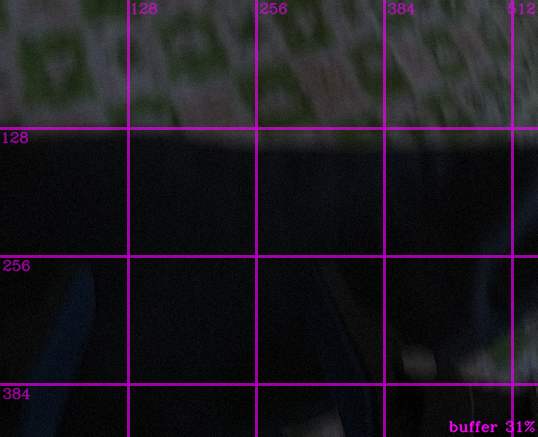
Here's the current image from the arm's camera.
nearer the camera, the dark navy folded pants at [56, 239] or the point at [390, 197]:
the dark navy folded pants at [56, 239]
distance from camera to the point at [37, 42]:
214 mm
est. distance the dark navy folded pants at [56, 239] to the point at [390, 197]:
174 mm
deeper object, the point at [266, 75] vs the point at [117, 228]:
the point at [266, 75]
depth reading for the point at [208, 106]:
254 mm
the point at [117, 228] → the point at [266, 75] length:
133 mm
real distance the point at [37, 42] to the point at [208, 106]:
101 mm
